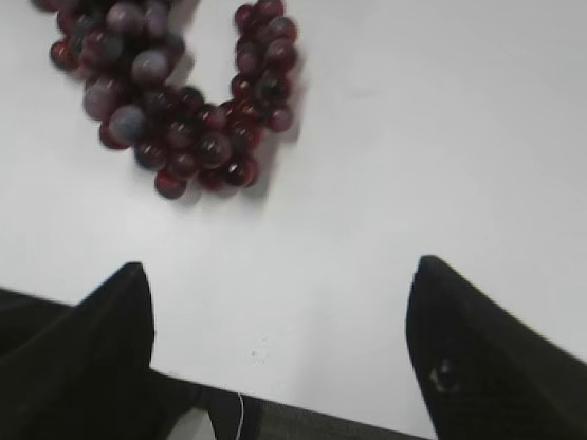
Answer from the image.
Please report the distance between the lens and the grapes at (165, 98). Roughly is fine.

The grapes at (165, 98) sits about 10 inches away.

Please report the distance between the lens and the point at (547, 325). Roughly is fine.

The point at (547, 325) sits about 12 inches away.

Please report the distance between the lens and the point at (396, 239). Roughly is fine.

The point at (396, 239) sits about 12 inches away.

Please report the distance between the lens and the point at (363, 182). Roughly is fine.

The point at (363, 182) sits about 12 inches away.

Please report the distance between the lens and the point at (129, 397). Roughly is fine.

The point at (129, 397) sits about 4 inches away.

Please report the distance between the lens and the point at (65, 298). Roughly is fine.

The point at (65, 298) sits about 12 inches away.

